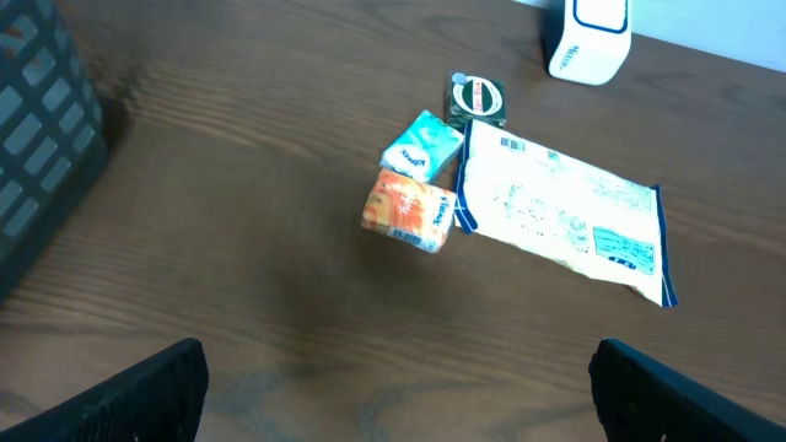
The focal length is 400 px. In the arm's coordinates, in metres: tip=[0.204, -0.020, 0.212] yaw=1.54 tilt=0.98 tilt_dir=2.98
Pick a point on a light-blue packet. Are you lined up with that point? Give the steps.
Light-blue packet: at (424, 149)
Spot straight below the gripper: (331, 414)
Offset right in the image ≈ 0.064 m
Offset up in the image ≈ 0.224 m
Image right, in the arm's axes = (cos(yaw), sin(yaw)) = (cos(1.54), sin(1.54)) = (0.031, 1.000)
Image up, in the arm's axes = (-sin(yaw), cos(yaw)) = (-1.000, 0.031)
Move = offset right · image right + offset up · image up = 0.064 · (0.031, 1.000) + 0.224 · (-1.000, 0.031) = (-0.222, 0.071) m
Target = tip + move = (0.204, -0.020) + (-0.222, 0.071) = (-0.018, 0.051) m
Distance to move = √((-0.222)² + 0.071²) = 0.233 m
Lined up (within 0.02 m)? 0.233 ≥ 0.02, so no
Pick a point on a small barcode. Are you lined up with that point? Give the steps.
Small barcode: at (506, 141)
Spot straight below the gripper: (331, 414)
Offset right in the image ≈ 0.143 m
Offset up in the image ≈ 0.239 m
Image right, in the arm's axes = (cos(yaw), sin(yaw)) = (cos(1.54), sin(1.54)) = (0.031, 1.000)
Image up, in the arm's axes = (-sin(yaw), cos(yaw)) = (-1.000, 0.031)
Move = offset right · image right + offset up · image up = 0.143 · (0.031, 1.000) + 0.239 · (-1.000, 0.031) = (-0.235, 0.150) m
Target = tip + move = (0.204, -0.020) + (-0.235, 0.150) = (-0.031, 0.130) m
Distance to move = √((-0.235)² + 0.150²) = 0.279 m
Lined up (within 0.02 m)? 0.279 ≥ 0.02, so no
